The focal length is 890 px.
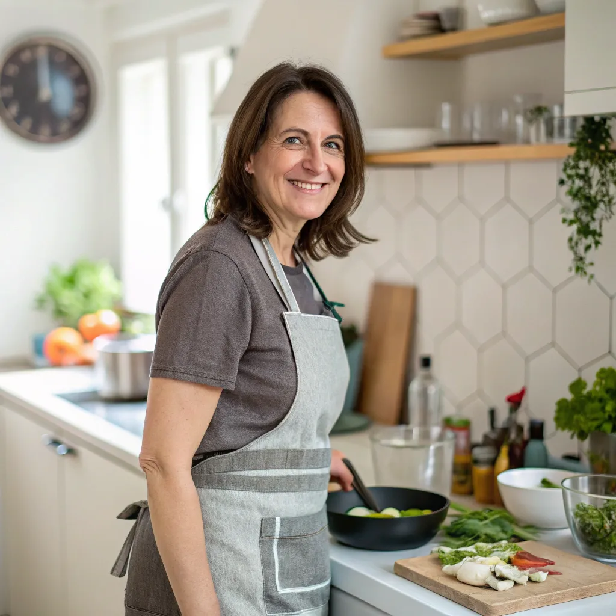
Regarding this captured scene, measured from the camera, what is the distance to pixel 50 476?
2.60 metres

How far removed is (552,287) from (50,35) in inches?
107

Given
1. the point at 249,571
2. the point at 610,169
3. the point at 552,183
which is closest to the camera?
the point at 249,571

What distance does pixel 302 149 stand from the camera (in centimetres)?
140

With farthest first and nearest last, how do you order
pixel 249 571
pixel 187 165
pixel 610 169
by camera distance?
1. pixel 187 165
2. pixel 610 169
3. pixel 249 571

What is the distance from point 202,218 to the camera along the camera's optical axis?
352cm

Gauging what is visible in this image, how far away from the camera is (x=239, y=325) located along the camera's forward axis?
4.24 feet

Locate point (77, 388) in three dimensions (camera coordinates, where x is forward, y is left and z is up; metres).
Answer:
(2.92, 0.75, -0.26)

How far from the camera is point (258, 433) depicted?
1.37 metres

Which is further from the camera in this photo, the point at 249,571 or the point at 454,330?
the point at 454,330

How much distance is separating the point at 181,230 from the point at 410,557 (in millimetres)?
2260

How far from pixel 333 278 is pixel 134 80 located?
167cm

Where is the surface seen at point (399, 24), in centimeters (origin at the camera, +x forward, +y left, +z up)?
(219, -22, 69)

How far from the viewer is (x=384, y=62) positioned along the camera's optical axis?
7.04ft

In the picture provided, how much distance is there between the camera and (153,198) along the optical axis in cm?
392

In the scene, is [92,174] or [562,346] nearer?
[562,346]

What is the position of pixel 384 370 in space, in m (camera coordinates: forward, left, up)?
(2.54, -0.22, -0.18)

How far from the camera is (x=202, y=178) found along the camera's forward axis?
3.56m

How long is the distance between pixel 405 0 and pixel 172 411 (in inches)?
54.5

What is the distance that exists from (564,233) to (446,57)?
22.1 inches

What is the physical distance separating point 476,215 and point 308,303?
0.88 m

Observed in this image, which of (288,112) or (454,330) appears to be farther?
(454,330)

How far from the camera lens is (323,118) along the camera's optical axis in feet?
4.64
